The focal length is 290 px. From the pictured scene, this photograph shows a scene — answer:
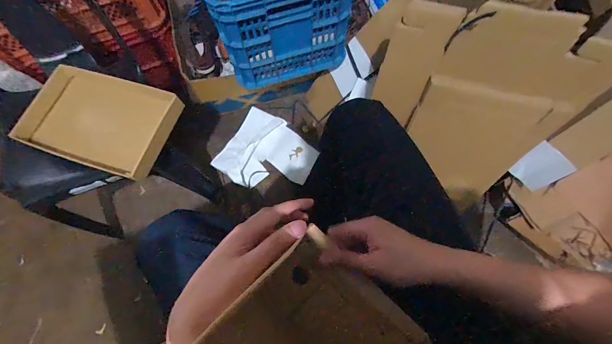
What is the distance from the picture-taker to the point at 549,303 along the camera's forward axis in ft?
0.92

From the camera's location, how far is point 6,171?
2.327 ft

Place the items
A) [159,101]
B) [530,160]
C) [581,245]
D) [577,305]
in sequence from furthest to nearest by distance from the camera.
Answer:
1. [581,245]
2. [530,160]
3. [159,101]
4. [577,305]

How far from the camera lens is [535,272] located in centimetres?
29.0

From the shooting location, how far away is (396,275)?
34.6 centimetres

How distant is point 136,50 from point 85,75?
23.6 centimetres

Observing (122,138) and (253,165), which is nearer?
(122,138)

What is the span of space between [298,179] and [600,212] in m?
0.93

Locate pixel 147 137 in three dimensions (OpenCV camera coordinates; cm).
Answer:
(-35.9, -7.9, 65.4)

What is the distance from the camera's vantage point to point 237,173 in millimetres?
1047

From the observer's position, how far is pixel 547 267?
93.4cm

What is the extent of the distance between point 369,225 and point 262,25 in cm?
56.0

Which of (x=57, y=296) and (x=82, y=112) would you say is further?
(x=57, y=296)

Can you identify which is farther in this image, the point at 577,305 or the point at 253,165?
the point at 253,165

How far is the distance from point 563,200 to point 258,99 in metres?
1.06

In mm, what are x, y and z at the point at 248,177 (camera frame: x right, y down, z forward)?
(-214, 19, 1064)

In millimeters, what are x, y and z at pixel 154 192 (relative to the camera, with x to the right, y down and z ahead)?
(-572, 79, 1093)

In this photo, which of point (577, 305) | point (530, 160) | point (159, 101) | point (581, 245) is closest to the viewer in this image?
point (577, 305)

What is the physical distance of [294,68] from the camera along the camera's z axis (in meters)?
0.88

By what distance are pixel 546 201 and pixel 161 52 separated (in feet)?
4.28

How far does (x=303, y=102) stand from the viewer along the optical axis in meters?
1.13

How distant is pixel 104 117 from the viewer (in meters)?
0.69

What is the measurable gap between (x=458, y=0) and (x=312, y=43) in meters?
0.36
